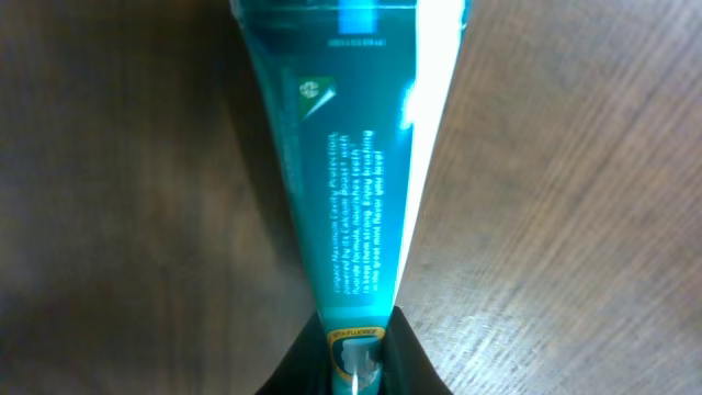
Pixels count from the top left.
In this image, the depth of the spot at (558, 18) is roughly 6cm.
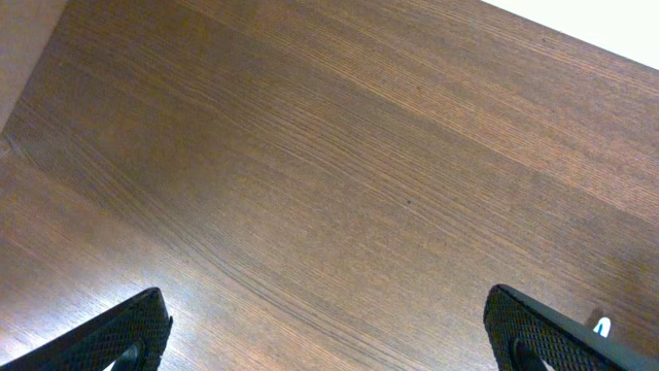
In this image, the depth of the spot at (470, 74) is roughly 37cm.
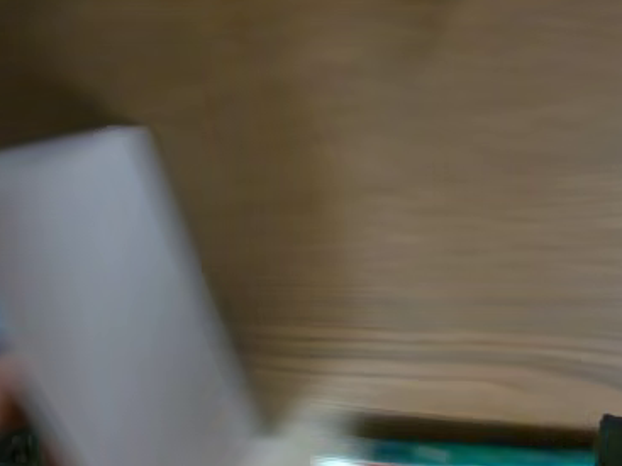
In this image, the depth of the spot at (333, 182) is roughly 20cm.
